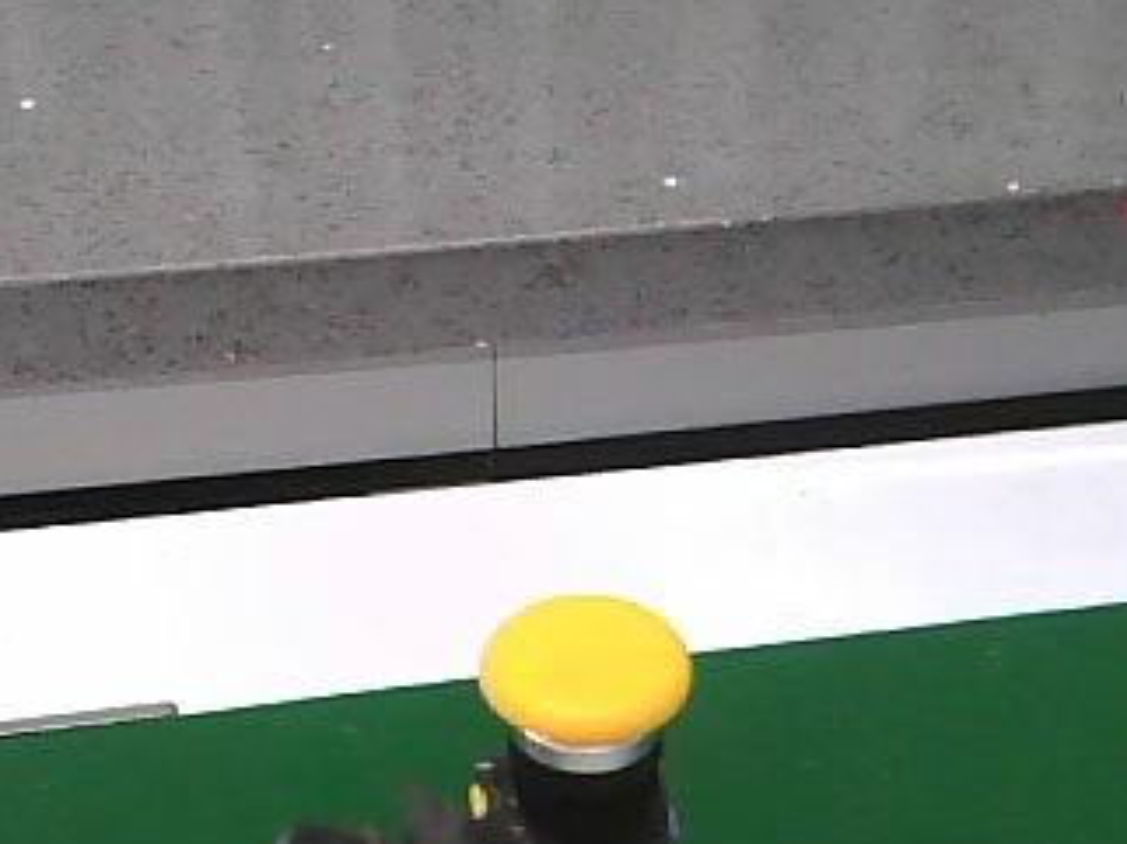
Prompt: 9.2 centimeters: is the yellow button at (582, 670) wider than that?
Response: no

